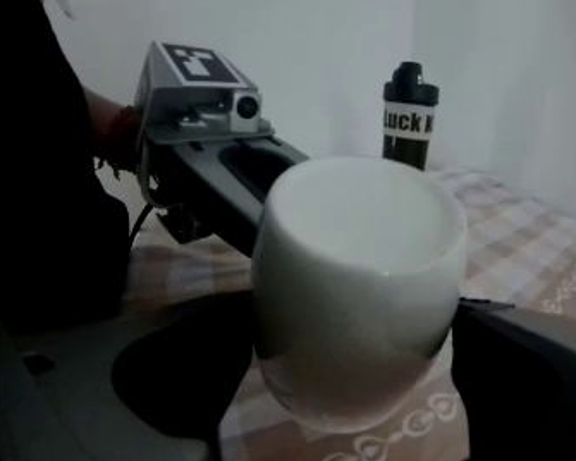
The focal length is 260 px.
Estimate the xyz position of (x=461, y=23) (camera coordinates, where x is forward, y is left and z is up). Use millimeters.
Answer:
(374, -379, 461)

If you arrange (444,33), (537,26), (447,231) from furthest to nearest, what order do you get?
(444,33), (537,26), (447,231)

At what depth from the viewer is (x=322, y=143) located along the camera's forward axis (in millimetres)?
637

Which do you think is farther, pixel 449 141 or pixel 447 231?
pixel 449 141

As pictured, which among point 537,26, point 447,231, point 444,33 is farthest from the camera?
point 444,33

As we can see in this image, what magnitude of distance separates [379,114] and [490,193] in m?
0.380

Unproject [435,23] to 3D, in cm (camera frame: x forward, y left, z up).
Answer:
(43.9, -35.3, 51.1)

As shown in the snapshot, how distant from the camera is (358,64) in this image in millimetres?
547

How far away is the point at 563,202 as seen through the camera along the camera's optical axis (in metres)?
0.301

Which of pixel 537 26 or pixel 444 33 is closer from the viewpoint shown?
pixel 537 26

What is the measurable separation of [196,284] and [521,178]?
56.7cm

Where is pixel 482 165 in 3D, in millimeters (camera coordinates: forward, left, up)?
(454, -424, 127)

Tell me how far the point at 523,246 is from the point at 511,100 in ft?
1.057

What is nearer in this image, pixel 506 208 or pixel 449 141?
pixel 506 208

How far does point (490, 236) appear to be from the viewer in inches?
10.97

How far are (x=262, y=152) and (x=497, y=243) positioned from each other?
0.305 m

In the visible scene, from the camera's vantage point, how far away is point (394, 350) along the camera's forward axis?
6.4cm

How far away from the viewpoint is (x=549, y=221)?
0.283 meters

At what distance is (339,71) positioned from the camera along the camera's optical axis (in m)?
0.549

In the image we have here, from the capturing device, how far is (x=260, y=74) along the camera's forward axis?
523 millimetres

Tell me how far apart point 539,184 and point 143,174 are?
0.591 m

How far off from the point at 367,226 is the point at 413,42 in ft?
2.501

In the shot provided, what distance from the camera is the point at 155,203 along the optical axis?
0.182m
